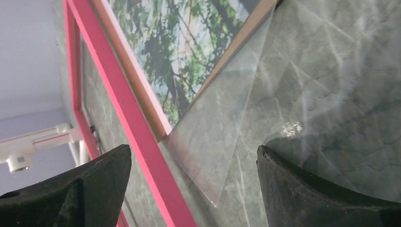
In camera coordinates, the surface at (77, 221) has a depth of 0.09 metres.
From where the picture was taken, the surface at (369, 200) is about 0.07 metres away.
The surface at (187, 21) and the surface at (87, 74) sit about 0.37 metres from each other.
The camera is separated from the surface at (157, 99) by 0.24 metres.
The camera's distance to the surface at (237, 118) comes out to 0.16 metres.
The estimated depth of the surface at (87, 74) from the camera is 0.48 metres.
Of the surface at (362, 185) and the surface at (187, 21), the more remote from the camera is the surface at (187, 21).
